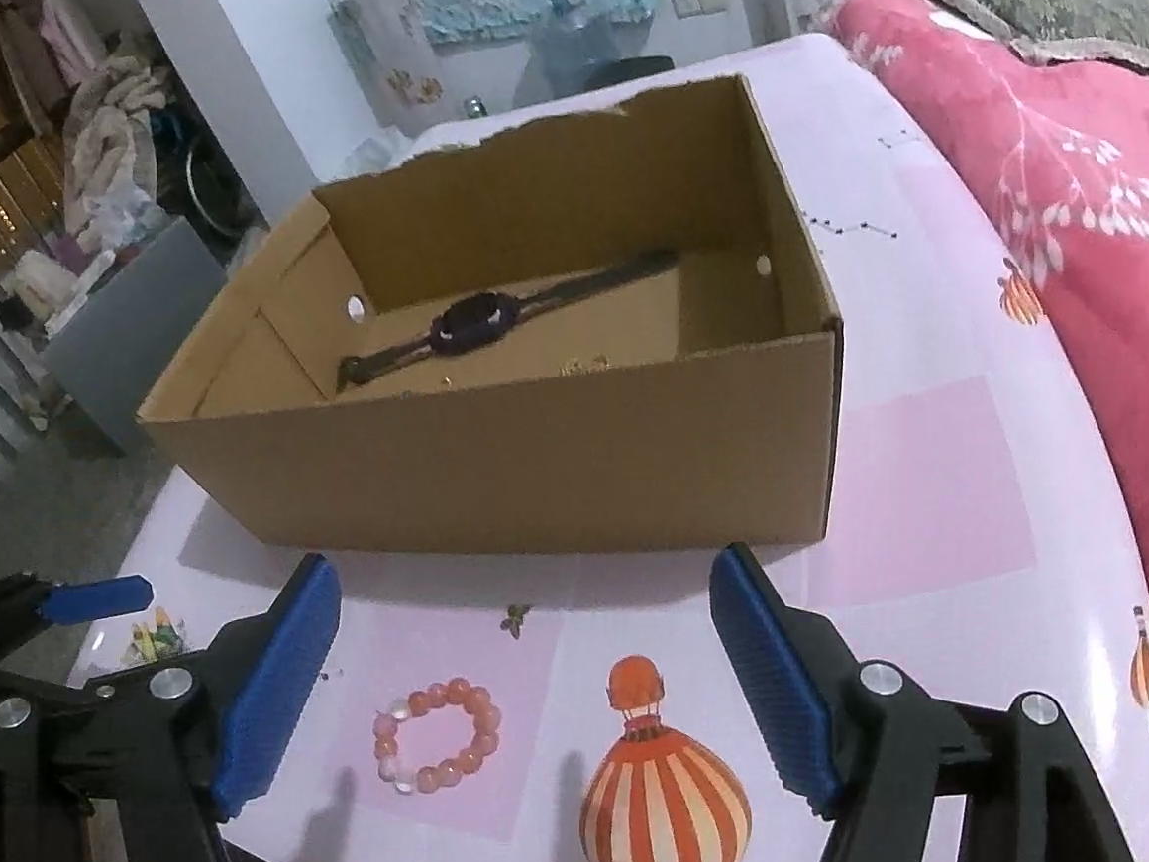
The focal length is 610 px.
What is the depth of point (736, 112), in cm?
29.7
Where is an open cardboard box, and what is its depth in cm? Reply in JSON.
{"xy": [527, 465], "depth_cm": 20.9}
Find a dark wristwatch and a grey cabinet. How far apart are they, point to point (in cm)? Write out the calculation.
Dark wristwatch: pixel (472, 325), depth ≈ 37.7 cm
Grey cabinet: pixel (130, 344), depth ≈ 135.0 cm
Difference across the image ≈ 99.2 cm
Depth difference = 135.0 − 37.7 = 97.3 cm
Distance = √(difference across the image² + depth difference²) = √(99.2² + 97.3²) = 139.0 cm
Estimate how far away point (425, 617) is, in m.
0.263
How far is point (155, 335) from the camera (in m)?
1.397
